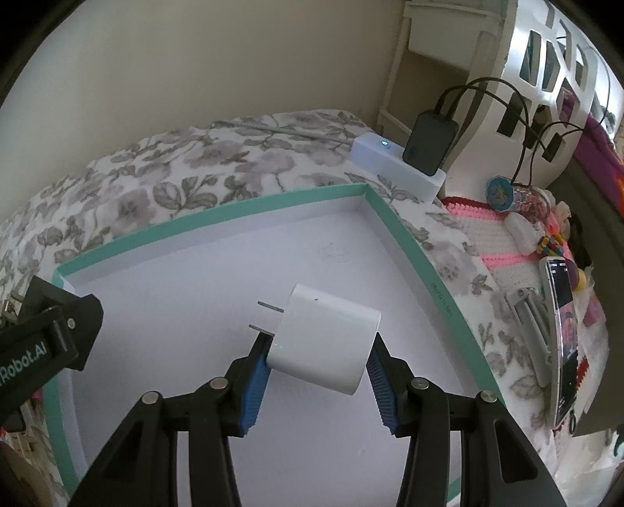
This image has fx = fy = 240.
From the viewpoint of this photo, the spot at pixel 271,153 is 25.9 cm away.
The distance from the camera to the spot at pixel 261,253 comes out to 17.7 cm.
The spot at pixel 380,91 appears at a camera distance of 38.7 cm.
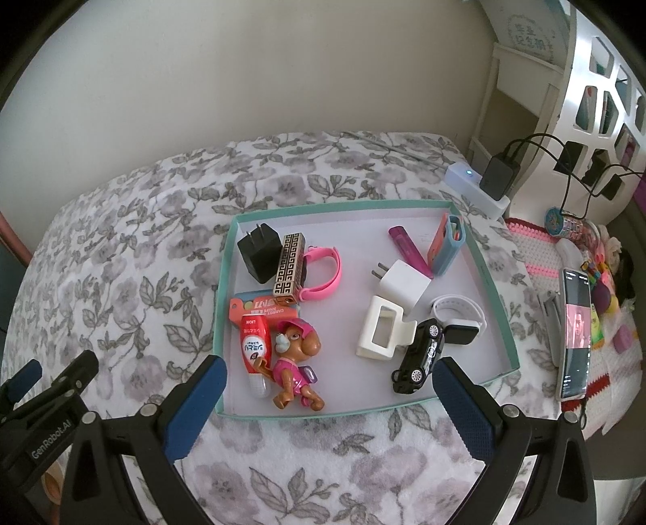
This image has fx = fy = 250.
From the viewpoint of this photo, the spot at pixel 420,138 is 44.1 cm away.
The distance from the camera to the spot at pixel 223,201 comes out to 34.9 cm.
The spot at pixel 356,344 appears at a camera distance of 23.6 cm.
